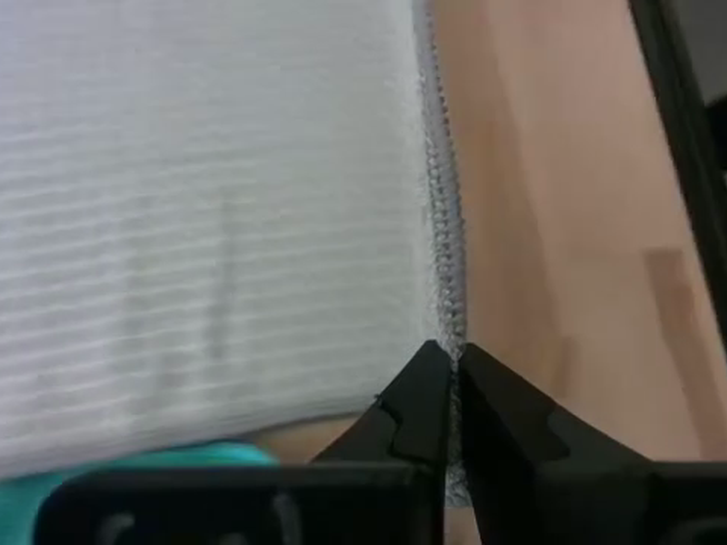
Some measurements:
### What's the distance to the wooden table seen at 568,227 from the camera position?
0.185m.

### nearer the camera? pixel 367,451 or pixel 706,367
Pixel 367,451.

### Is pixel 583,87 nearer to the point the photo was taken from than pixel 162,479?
No.

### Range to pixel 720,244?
0.187m.

